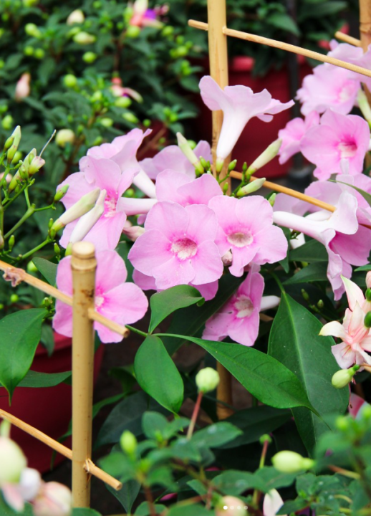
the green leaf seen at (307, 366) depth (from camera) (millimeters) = 787
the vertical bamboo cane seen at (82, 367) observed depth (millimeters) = 654
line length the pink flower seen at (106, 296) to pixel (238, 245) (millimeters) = 131
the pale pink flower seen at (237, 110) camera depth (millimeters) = 849
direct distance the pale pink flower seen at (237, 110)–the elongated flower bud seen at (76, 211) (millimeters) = 189
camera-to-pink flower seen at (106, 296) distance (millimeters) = 709
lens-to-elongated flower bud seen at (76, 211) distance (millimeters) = 749
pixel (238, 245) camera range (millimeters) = 783
